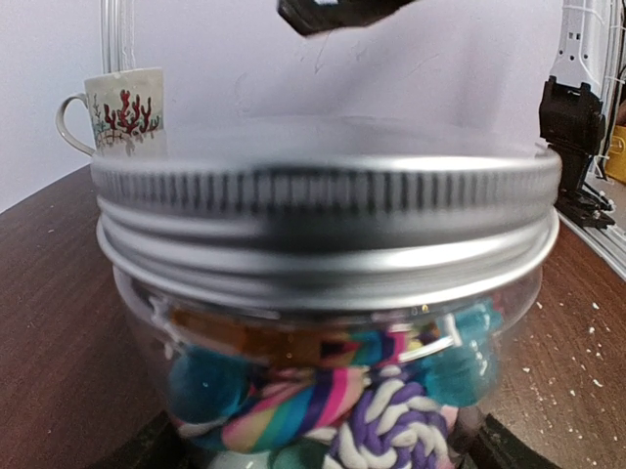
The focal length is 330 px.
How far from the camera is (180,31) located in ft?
1.629

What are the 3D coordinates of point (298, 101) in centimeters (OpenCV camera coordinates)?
(-4.0, -25.8, 55.3)

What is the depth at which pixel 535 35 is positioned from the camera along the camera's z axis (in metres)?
0.443

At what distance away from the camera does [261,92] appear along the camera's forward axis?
1.802ft

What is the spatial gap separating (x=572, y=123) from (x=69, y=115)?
75.7cm

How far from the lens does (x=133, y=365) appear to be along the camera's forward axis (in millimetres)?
135

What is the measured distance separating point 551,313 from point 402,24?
0.518 metres

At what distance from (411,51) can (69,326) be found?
1.971 ft

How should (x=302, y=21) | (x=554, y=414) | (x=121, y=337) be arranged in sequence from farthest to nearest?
(x=121, y=337) → (x=554, y=414) → (x=302, y=21)

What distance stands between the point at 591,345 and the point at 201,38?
689mm

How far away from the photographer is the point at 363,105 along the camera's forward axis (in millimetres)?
548

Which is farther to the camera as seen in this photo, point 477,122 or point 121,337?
point 477,122

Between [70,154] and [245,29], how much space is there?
38.3cm

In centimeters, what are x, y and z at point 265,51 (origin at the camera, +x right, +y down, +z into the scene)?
(-9.9, -34.5, 51.3)

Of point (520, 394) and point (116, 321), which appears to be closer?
point (520, 394)

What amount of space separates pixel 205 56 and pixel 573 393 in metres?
0.677

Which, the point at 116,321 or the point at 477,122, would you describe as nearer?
the point at 116,321

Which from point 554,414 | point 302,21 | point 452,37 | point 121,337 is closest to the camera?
point 302,21

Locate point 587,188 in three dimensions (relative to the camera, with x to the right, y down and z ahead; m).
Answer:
(0.397, -0.084, 0.376)

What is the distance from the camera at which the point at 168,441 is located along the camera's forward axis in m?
0.062

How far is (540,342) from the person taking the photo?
15.3cm

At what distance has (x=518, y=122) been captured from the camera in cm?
53.4

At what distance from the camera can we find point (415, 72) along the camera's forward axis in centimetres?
51.2
